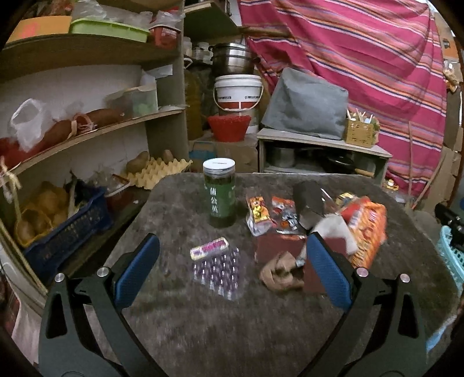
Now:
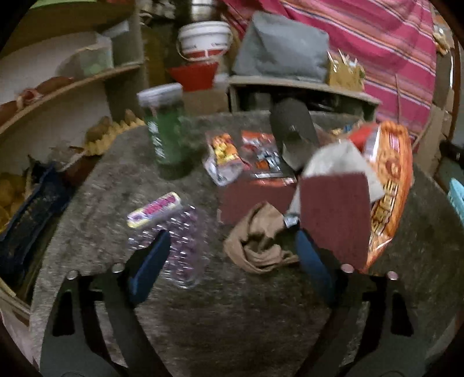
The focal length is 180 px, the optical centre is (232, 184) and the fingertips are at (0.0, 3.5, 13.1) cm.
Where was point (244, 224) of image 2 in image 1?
[273, 262]
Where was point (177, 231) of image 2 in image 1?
[228, 265]
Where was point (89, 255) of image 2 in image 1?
[155, 275]
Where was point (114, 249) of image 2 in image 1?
[178, 273]
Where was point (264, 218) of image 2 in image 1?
[285, 260]
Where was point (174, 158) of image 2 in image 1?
[224, 213]
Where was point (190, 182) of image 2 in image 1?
[233, 231]
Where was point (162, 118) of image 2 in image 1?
[220, 185]
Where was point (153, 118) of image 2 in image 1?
[213, 184]
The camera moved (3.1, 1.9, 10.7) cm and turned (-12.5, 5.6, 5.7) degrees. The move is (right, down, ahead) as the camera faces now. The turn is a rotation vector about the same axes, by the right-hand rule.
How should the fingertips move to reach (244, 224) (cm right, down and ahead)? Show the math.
Same point in image 1: (273, 262)
Lens distortion: too large to triangulate
Depth by eye ≈ 13.7 cm
Right of the camera = (x - centre x) · depth / focal length = (244 - 232) · 13.7 / 180 = 0.9 cm
Down from the camera = (y - centre y) · depth / focal length = (224 - 184) · 13.7 / 180 = 3.0 cm
From the fingertips = (right, down, depth) - fingertips = (0.9, 3.0, 13.7) - (0.0, 3.5, 13.1) = (0.9, -0.5, 0.6) cm
Is that point where the fingertips would close? maybe
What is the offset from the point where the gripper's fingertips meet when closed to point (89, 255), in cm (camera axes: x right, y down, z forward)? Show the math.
Same point in image 1: (155, 275)
Lens distortion: too large to triangulate
Depth by eye ≈ 14.4 cm
Right of the camera ≈ -16.3 cm
Down from the camera ≈ 8.1 cm
From the fingertips = (right, down, depth) - fingertips = (-16.3, 8.1, 14.4) - (0.0, 3.5, 13.1) = (-16.3, 4.6, 1.3) cm
Is that point where the fingertips would close? no
